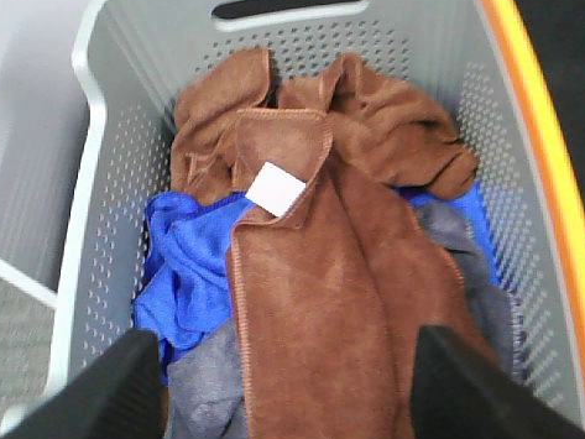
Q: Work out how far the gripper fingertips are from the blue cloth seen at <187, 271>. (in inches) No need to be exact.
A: 12 in
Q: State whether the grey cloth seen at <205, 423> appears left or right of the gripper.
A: left
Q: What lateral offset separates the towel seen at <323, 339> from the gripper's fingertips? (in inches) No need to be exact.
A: 1 in to the right
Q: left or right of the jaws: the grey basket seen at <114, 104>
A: left
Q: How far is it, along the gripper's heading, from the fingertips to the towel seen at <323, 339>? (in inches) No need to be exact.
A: 8 in
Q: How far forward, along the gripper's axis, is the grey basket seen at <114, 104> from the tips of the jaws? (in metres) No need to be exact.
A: 0.31 m
